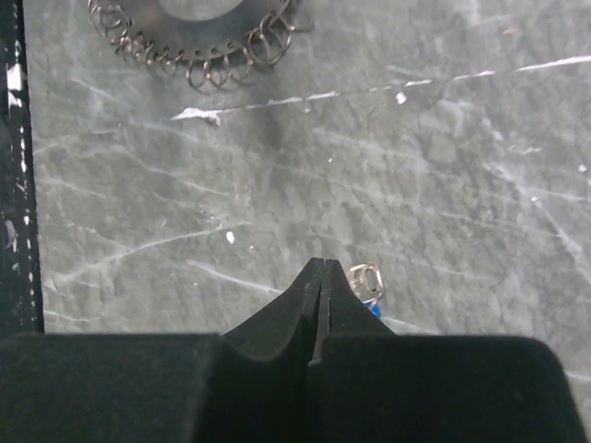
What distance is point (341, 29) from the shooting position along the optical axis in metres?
0.263

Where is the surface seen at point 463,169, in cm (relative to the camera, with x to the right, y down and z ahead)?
(10.6, -3.3, 24.4)

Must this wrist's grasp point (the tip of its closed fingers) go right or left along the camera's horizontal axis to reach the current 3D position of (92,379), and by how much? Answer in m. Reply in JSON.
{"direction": "left", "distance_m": 0.026}

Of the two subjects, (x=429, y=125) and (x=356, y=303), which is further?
(x=429, y=125)

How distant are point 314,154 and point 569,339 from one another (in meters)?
0.196

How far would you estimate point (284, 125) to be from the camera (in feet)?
0.871

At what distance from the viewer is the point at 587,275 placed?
22.7 cm

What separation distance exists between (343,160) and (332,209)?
32 mm

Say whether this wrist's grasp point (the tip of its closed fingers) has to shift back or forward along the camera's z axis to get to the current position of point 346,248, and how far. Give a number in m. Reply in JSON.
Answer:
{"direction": "forward", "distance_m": 0.105}

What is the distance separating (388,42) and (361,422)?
0.883 feet

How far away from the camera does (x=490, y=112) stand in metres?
0.243

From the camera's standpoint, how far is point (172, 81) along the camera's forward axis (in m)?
0.281

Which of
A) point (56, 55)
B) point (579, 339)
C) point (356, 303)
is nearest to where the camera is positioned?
point (356, 303)

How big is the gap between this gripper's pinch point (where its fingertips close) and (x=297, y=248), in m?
0.111

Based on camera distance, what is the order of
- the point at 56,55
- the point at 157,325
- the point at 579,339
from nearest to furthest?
the point at 579,339
the point at 157,325
the point at 56,55

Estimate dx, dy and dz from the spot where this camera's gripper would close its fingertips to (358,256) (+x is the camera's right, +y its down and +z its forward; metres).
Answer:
(0.030, 0.004, 0.103)

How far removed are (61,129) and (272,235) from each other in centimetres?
16.6

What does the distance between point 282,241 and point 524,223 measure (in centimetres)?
15.4

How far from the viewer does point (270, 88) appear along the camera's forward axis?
269mm

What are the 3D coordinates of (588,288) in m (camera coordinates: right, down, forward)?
(0.180, 0.041, 0.226)

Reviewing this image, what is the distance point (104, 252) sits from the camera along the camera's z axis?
282 mm

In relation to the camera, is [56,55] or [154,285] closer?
[154,285]

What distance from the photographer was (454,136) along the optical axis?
0.246m

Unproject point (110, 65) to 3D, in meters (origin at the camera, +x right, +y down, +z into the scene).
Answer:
(-0.127, -0.108, 0.290)

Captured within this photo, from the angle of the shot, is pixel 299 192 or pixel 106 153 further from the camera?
pixel 106 153

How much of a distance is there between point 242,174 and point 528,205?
18.4 cm

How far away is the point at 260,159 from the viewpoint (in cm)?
26.7
